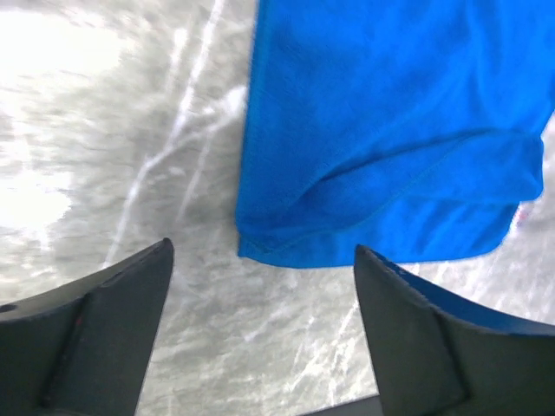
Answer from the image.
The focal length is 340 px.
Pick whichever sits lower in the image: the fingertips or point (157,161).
the fingertips
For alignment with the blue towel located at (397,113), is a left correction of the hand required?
no
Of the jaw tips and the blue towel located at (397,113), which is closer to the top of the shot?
the blue towel located at (397,113)
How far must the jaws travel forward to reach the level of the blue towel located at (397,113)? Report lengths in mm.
126 millimeters
